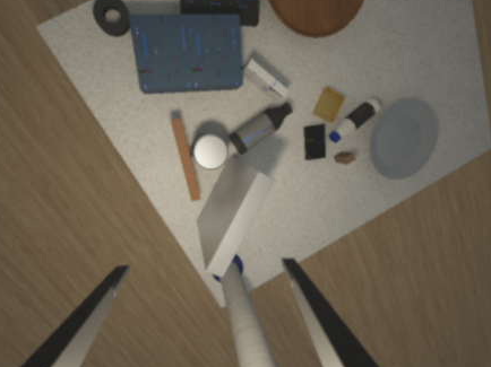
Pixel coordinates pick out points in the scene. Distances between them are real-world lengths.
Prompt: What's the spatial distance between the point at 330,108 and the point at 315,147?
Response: 11 cm

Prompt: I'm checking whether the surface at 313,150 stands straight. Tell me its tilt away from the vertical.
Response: 88 degrees

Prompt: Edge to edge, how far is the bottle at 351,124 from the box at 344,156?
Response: 4 cm

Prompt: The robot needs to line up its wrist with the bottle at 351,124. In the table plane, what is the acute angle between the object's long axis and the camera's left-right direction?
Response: 37 degrees

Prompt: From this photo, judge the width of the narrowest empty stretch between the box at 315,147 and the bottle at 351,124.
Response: 1 cm

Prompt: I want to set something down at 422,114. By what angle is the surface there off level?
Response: 24 degrees

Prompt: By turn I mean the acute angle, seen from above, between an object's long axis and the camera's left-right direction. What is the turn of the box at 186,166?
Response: 79 degrees

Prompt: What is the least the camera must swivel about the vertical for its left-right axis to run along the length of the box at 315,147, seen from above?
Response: 84 degrees

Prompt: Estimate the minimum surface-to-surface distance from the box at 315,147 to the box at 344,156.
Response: 3 cm

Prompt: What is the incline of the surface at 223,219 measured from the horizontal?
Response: 90 degrees

